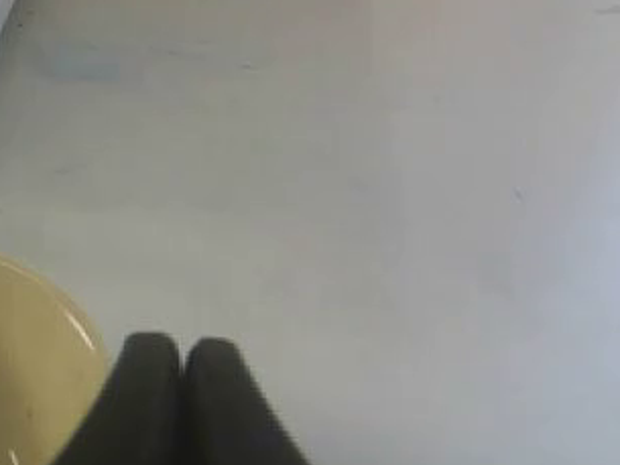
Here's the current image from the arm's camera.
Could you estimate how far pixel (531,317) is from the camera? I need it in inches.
Depth: 14.4 inches.
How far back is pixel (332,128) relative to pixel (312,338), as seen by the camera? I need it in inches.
Pixel (332,128) is farther by 3.9 inches.
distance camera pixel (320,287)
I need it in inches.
Its depth is about 14.3 inches.
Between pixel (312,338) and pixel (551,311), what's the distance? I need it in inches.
Estimated: 3.4 inches.
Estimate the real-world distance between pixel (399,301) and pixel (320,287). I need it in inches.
Around 1.1 inches, point to point.
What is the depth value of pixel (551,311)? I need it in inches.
The depth is 14.5 inches.
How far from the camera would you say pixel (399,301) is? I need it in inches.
Approximately 14.2 inches.
